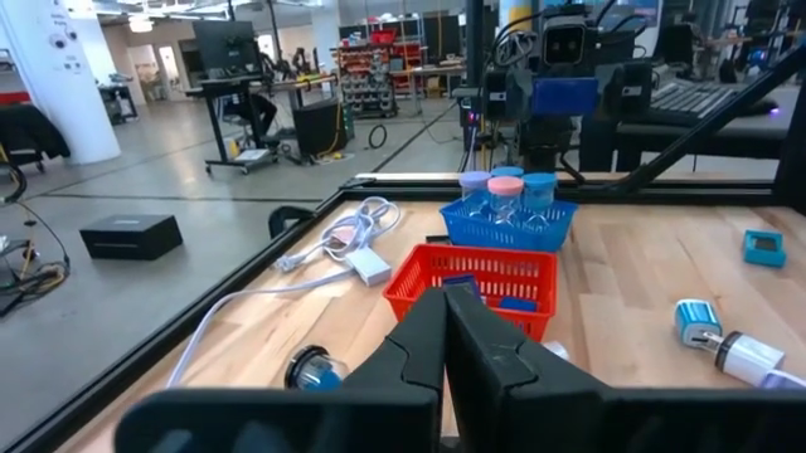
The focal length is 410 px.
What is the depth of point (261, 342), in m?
0.42
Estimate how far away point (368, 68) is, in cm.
524.9
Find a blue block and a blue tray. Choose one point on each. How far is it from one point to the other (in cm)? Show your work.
Blue block: at (765, 253), depth ≈ 46.8 cm
Blue tray: at (474, 232), depth ≈ 53.7 cm
Gap across the image ≈ 32.8 cm
Depth gap = 53.7 - 46.8 = 6.9 cm
Straight-line distance = √(gap across the image² + depth gap²) = √(32.8² + 6.9²) = 33.5 cm
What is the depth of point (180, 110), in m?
6.16
